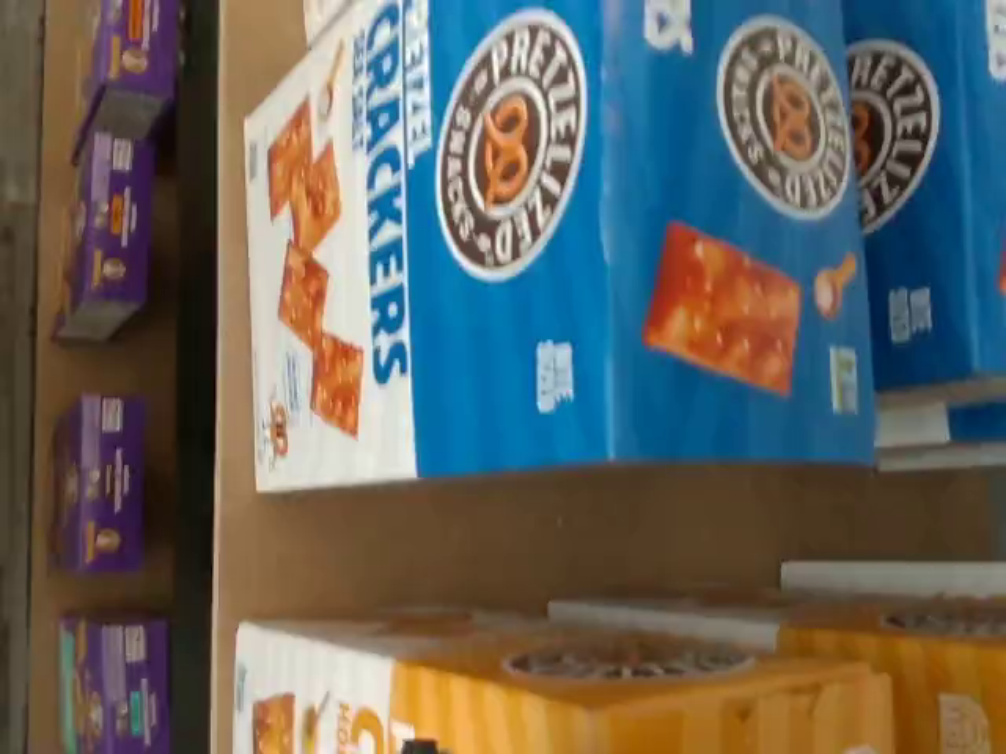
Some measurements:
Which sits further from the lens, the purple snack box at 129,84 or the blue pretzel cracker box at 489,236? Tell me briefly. Probably the purple snack box.
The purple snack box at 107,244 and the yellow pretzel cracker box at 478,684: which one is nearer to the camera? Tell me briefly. The yellow pretzel cracker box is nearer.
